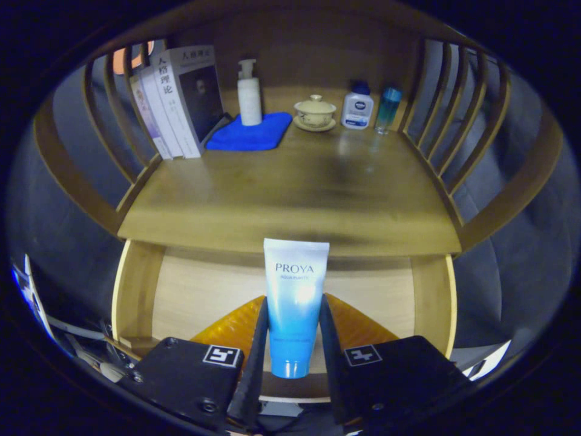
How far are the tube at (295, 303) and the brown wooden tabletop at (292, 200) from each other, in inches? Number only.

6.4

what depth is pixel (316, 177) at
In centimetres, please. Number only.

28.0

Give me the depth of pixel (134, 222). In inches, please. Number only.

9.3

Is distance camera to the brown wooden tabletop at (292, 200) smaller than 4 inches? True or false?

False

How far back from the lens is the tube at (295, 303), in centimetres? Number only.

11.7

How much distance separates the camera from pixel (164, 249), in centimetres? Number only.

31.8

